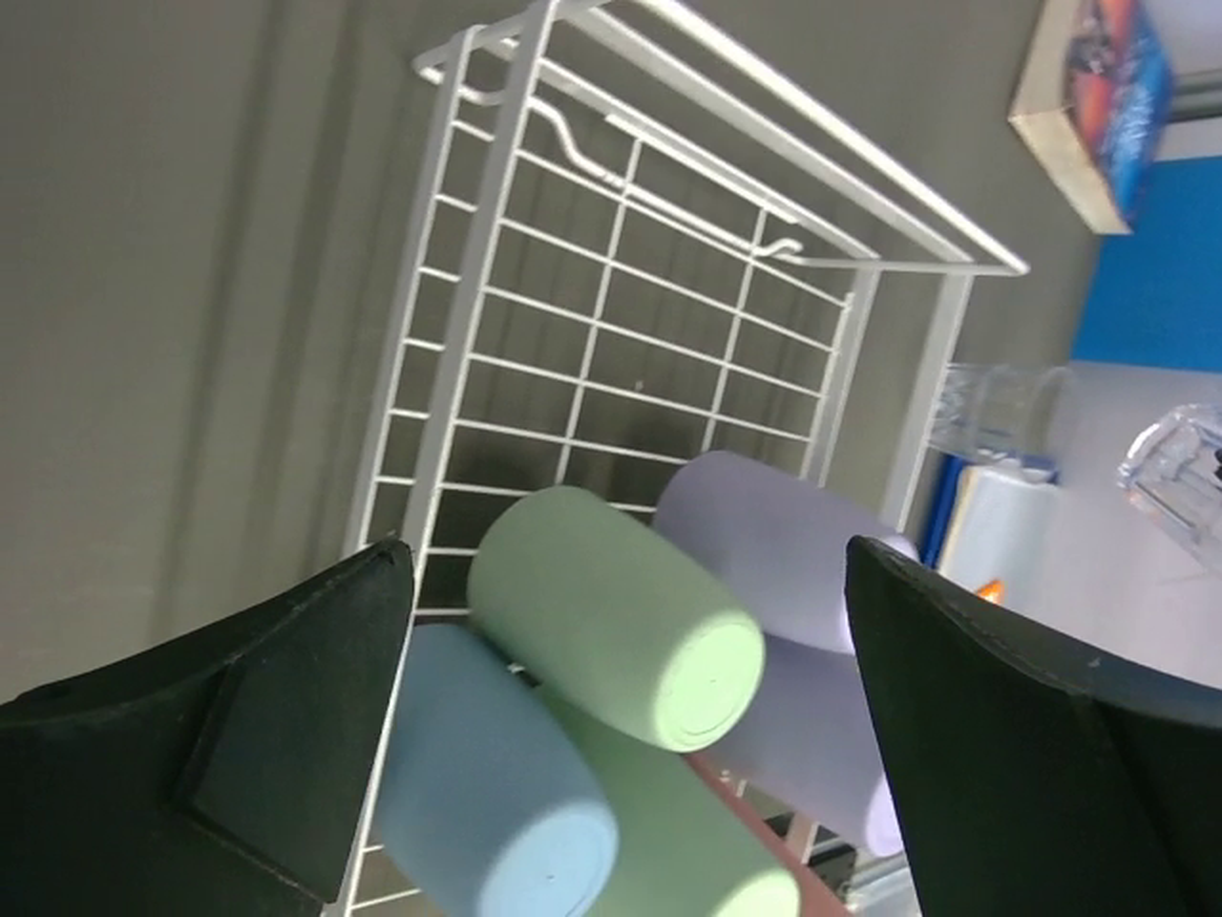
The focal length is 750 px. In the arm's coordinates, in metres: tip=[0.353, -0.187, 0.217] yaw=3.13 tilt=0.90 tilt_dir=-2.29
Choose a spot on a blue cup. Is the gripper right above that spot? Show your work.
Blue cup: at (487, 784)
Spot straight below the gripper: (428, 469)
Offset right in the image ≈ 0.003 m
Offset up in the image ≈ -0.096 m
Image right, in the arm's axes = (cos(yaw), sin(yaw)) = (cos(3.13), sin(3.13)) = (-1.000, 0.012)
Image up, in the arm's axes = (-sin(yaw), cos(yaw)) = (-0.012, -1.000)
Move = offset right × image right + offset up × image up = 0.003 × (-1.000, 0.012) + (-0.096) × (-0.012, -1.000) = (-0.002, 0.096) m
Goal = tip + move = (0.353, -0.187) + (-0.002, 0.096) = (0.351, -0.091) m
Distance to move = √((-0.002)² + 0.096²) = 0.096 m
Lined up (within 0.02 m)? 0.096 ≥ 0.02, so no
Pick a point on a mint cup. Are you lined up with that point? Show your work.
Mint cup: at (611, 612)
Spot straight below the gripper: (428, 469)
Offset right in the image ≈ 0.056 m
Offset up in the image ≈ -0.055 m
Image right, in the arm's axes = (cos(yaw), sin(yaw)) = (cos(3.13), sin(3.13)) = (-1.000, 0.012)
Image up, in the arm's axes = (-sin(yaw), cos(yaw)) = (-0.012, -1.000)
Move = offset right × image right + offset up × image up = 0.056 × (-1.000, 0.012) + (-0.055) × (-0.012, -1.000) = (-0.055, 0.056) m
Goal = tip + move = (0.353, -0.187) + (-0.055, 0.056) = (0.298, -0.131) m
Distance to move = √((-0.055)² + 0.056²) = 0.078 m
Lined up (within 0.02 m)? 0.078 ≥ 0.02, so no
